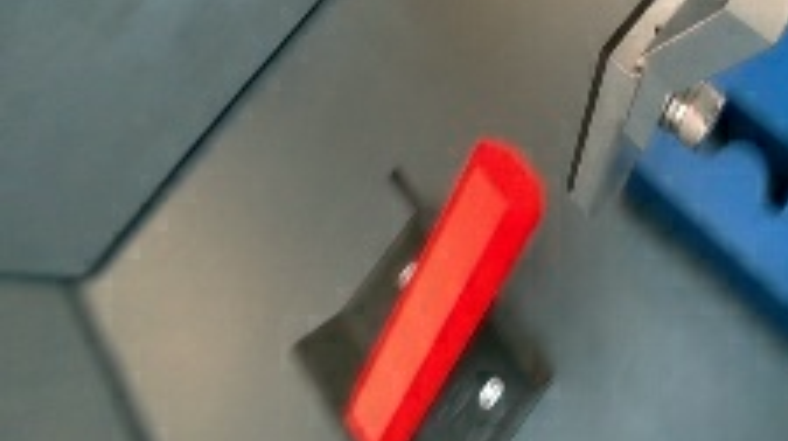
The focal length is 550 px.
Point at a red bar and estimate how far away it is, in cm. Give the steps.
Pixel: (495, 201)
Edge pixels: (408, 286), (477, 321)
Apparent size = sqrt((477 - 408)^2 + (321 - 286)^2) = 77 px
Actual size: about 3.7 cm
Depth = focal length * actual size / apparent size = 550 * 3.7 / 77 = 26.4 cm
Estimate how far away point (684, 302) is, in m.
0.33
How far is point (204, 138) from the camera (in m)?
0.42
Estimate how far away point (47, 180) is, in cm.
38.9
